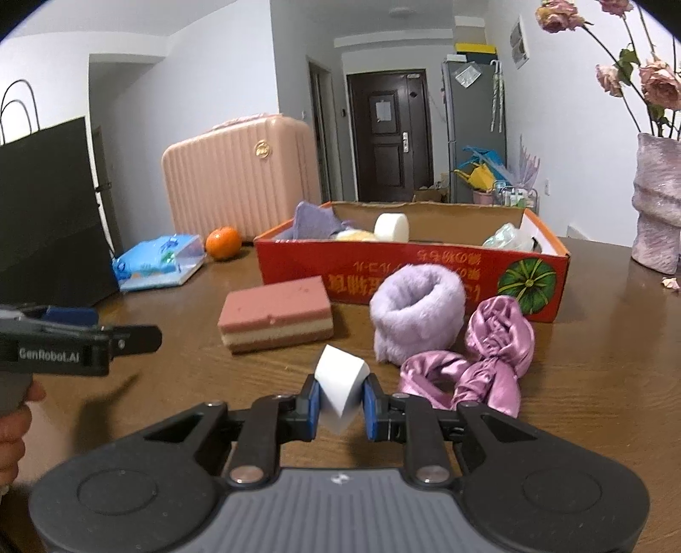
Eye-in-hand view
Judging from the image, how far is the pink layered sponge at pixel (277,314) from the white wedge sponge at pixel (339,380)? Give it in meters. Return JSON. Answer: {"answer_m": 0.148}
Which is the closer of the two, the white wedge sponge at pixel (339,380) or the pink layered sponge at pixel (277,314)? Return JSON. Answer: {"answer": "white wedge sponge"}
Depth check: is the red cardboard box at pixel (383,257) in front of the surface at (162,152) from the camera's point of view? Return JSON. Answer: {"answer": true}
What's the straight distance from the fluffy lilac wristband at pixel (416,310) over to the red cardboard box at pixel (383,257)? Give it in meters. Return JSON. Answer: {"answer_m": 0.096}
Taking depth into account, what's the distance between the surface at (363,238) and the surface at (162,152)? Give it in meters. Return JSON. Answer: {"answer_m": 3.546}
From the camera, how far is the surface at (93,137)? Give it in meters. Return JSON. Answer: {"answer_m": 2.905}
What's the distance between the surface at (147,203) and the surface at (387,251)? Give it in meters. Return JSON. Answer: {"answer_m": 3.934}
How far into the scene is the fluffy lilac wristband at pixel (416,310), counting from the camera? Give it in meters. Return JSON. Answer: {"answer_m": 0.208}
